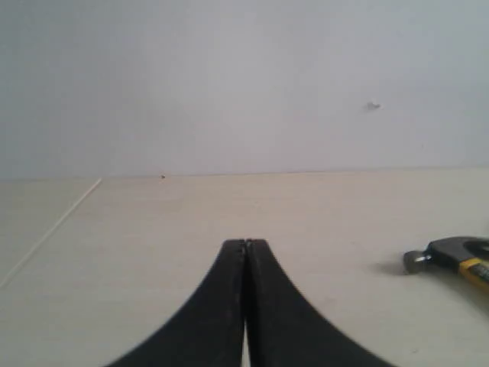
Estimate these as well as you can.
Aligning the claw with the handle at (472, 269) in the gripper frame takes 23.8 cm to the right and 16.9 cm down.
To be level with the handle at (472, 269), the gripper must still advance 23.4 cm.
